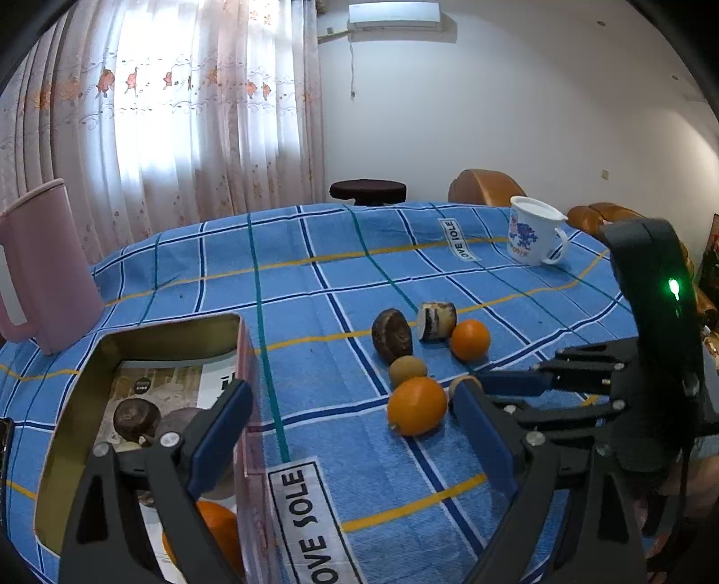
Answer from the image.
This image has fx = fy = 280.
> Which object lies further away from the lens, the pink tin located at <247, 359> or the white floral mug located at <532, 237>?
The white floral mug.
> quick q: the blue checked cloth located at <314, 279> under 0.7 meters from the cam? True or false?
True.
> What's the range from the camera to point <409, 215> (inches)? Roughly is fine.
16 inches.
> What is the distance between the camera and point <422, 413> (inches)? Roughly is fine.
6 inches.
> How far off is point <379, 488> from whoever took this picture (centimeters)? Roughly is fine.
13 centimeters.
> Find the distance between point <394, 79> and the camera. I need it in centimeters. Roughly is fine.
178 centimeters.
